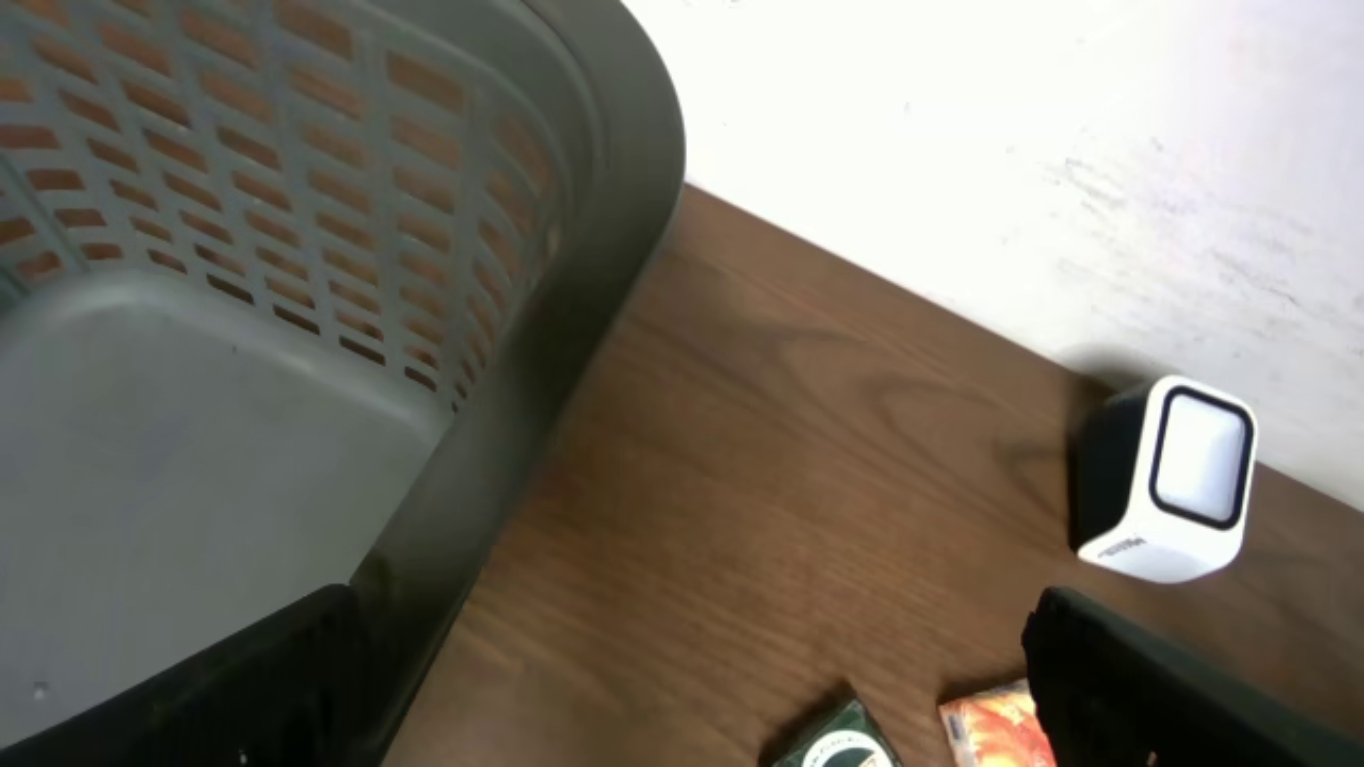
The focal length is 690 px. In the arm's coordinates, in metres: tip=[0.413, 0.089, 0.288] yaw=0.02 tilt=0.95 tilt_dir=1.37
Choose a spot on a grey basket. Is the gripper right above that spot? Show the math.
Grey basket: pixel (337, 192)
Going straight down, the gripper lands at: (511, 701)
Offset right in the picture ≈ -0.096 m
Offset up in the picture ≈ 0.164 m
Picture right, in the arm's axes = (cos(yaw), sin(yaw)) = (cos(0.02), sin(0.02)) = (1.000, 0.020)
Picture up, in the arm's axes = (-sin(yaw), cos(yaw)) = (-0.020, 1.000)
Move = offset right × picture right + offset up × picture up = -0.096 × (1.000, 0.020) + 0.164 × (-0.020, 1.000) = (-0.099, 0.162) m
Goal = tip + move = (0.413, 0.089) + (-0.099, 0.162) = (0.314, 0.251) m
Length of the move = √((-0.099)² + 0.162²) = 0.190 m
Lined up (within 0.02 m)? 0.190 ≥ 0.02, so no
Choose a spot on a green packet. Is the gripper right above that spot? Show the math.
Green packet: pixel (840, 727)
Going straight down, the gripper lands at: (511, 701)
Offset right in the picture ≈ 0.169 m
Offset up in the picture ≈ -0.010 m
Picture right, in the arm's axes = (cos(yaw), sin(yaw)) = (cos(0.02), sin(0.02)) = (1.000, 0.020)
Picture up, in the arm's axes = (-sin(yaw), cos(yaw)) = (-0.020, 1.000)
Move = offset right × picture right + offset up × picture up = 0.169 × (1.000, 0.020) + (-0.010) × (-0.020, 1.000) = (0.169, -0.007) m
Goal = tip + move = (0.413, 0.089) + (0.169, -0.007) = (0.582, 0.082) m
Length of the move = √(0.169² + (-0.007)²) = 0.169 m
Lined up (within 0.02 m)? 0.169 ≥ 0.02, so no
